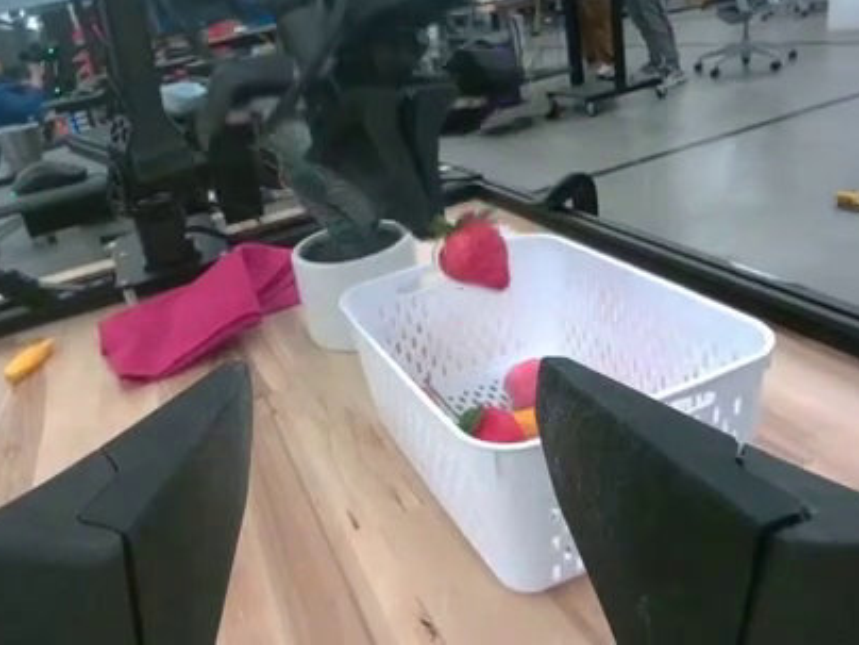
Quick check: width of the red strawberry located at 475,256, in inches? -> 1.2 inches
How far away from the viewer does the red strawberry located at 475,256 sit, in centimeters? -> 31.5 centimeters
